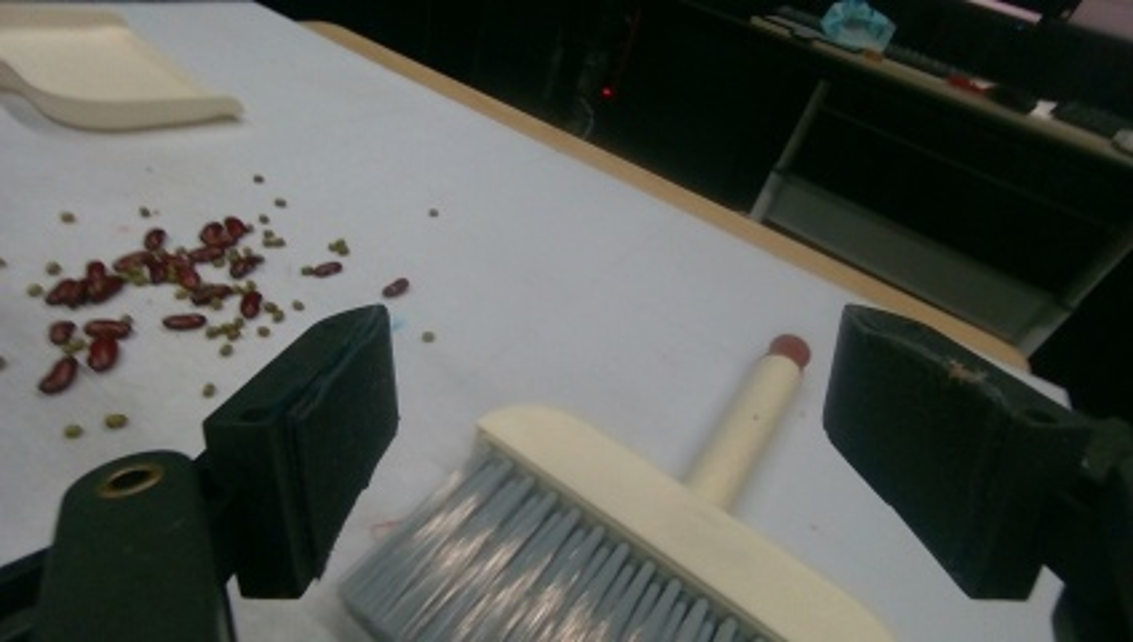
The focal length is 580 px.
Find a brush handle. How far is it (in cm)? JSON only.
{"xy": [717, 474], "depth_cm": 24.5}
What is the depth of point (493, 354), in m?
0.273
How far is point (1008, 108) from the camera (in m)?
1.094
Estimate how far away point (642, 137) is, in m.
1.950
